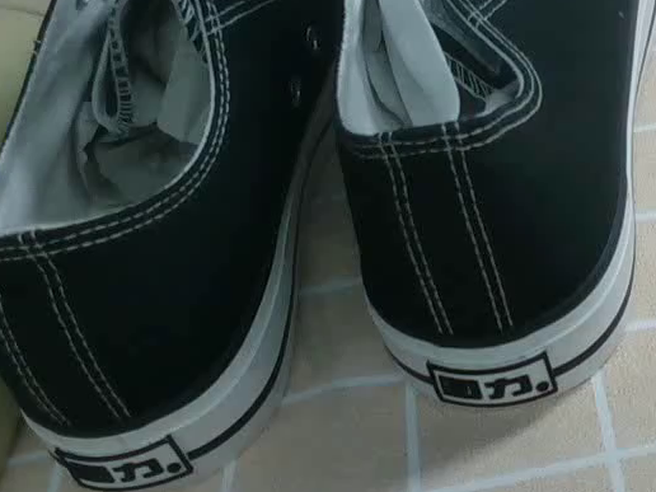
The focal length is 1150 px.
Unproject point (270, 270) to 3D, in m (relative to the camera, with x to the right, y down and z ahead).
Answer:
(-0.015, 0.006, 0.302)

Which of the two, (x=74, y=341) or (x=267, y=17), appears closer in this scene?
(x=74, y=341)

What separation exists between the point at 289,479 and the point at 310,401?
0.025 m

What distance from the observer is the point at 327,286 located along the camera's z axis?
0.339 m

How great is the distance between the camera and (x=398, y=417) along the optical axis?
0.295m

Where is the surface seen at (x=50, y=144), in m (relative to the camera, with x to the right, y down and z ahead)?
(-0.069, -0.026, 0.303)

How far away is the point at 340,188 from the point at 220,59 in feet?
0.308

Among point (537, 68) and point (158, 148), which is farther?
point (158, 148)

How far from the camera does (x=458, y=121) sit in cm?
23.5

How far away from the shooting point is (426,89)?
251mm

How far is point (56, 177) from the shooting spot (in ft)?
0.987

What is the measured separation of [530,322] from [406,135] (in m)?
0.057

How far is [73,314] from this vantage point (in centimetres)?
26.4

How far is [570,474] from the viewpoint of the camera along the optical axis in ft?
0.871

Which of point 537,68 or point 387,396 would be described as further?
point 387,396

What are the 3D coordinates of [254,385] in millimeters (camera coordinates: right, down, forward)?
(-18, 36, 298)

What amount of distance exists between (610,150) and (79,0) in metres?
0.149

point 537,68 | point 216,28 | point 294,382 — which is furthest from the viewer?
point 294,382

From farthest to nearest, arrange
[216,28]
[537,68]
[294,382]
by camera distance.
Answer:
[294,382] > [216,28] > [537,68]

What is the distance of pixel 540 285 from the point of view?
0.255 metres

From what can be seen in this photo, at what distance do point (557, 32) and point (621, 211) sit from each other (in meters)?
0.046

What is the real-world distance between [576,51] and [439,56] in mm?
41

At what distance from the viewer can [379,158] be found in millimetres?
239
